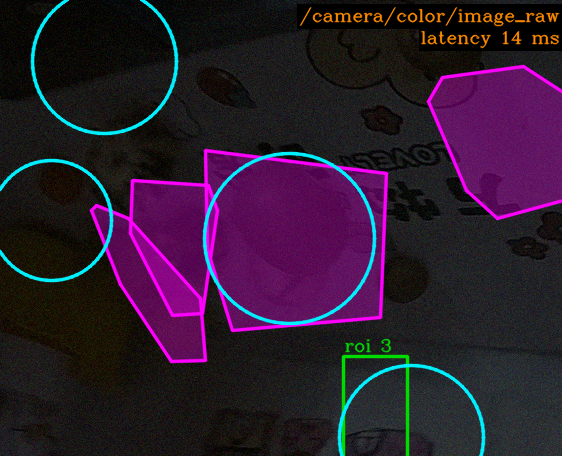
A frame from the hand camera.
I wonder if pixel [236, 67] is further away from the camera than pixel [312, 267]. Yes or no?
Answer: No
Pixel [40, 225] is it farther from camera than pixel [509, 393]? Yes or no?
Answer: Yes
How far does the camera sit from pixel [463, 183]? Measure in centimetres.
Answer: 29.2 centimetres
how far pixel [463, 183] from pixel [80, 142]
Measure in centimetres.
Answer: 25.9 centimetres
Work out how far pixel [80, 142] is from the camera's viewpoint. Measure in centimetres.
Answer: 41.7 centimetres
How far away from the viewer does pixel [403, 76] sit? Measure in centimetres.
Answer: 24.8 centimetres
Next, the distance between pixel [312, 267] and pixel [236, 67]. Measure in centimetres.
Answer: 11.1 centimetres
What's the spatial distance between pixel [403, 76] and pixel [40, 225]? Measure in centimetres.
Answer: 46.2 centimetres
